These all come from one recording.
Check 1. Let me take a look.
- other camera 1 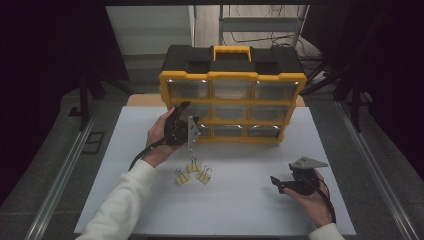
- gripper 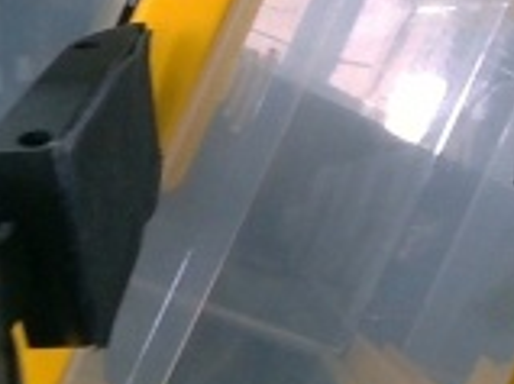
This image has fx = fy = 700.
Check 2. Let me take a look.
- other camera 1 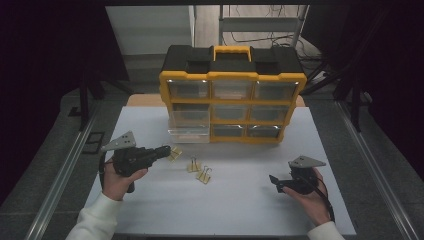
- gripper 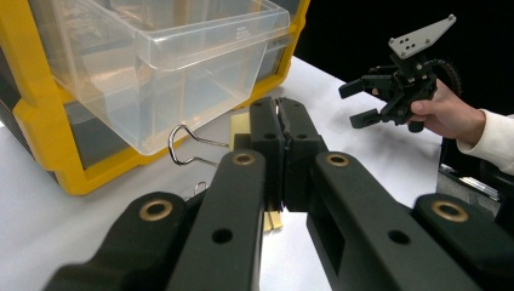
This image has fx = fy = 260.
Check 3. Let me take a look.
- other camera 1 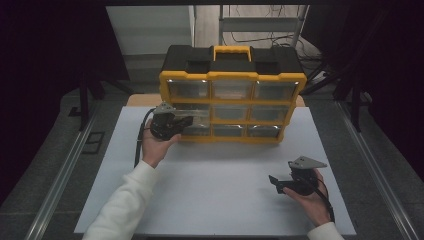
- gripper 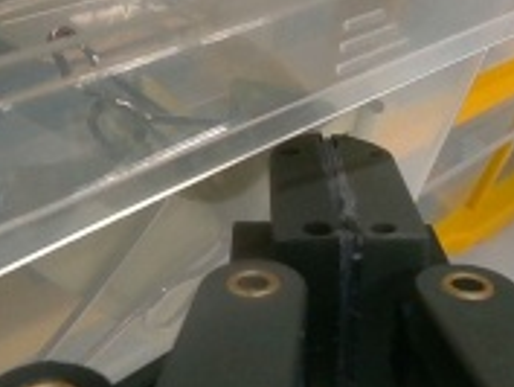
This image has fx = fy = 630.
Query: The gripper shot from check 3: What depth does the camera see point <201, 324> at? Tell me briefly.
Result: Depth: 7.4 centimeters.
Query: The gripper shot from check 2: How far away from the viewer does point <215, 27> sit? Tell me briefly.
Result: It's about 13.0 centimeters away.
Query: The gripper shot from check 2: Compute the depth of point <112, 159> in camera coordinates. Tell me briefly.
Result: The depth is 26.6 centimeters.
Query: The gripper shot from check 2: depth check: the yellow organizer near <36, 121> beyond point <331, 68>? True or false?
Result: false
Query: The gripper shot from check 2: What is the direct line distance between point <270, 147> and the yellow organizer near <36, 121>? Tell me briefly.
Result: Approximately 17.8 centimeters.
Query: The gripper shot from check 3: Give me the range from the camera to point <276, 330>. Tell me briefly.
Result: About 7.3 centimeters from the camera.
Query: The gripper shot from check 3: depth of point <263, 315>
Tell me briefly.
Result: About 7.6 centimeters.
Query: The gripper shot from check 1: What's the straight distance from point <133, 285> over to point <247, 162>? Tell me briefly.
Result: They're about 2.6 centimeters apart.
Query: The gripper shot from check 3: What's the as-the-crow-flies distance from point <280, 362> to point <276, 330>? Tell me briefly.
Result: Around 0.6 centimeters.
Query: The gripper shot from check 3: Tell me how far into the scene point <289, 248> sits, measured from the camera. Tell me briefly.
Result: Maybe 9.4 centimeters.
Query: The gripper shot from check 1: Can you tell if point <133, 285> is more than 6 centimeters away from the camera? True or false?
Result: true
